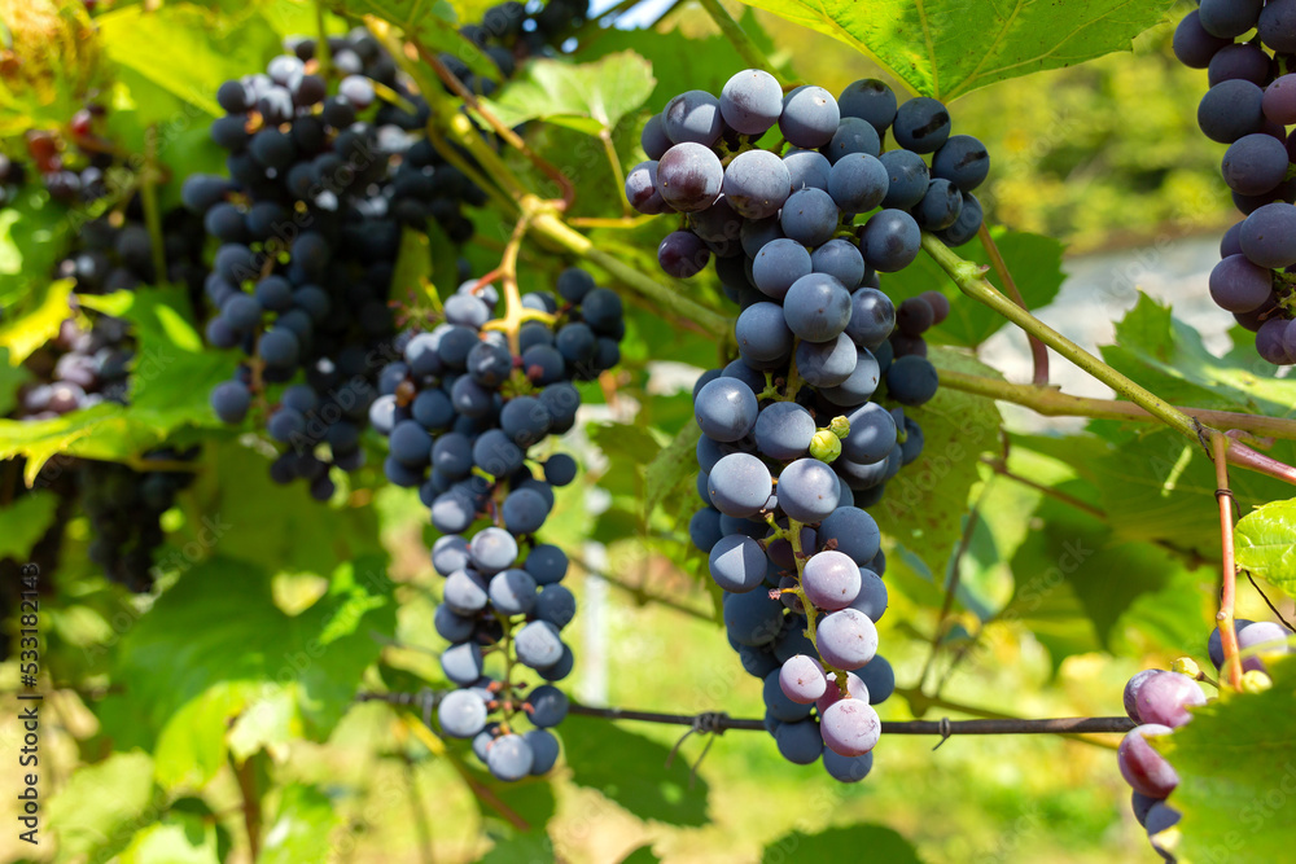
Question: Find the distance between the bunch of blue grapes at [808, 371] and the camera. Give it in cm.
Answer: 23.0

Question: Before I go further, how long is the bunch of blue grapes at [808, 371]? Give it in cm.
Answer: 15.3

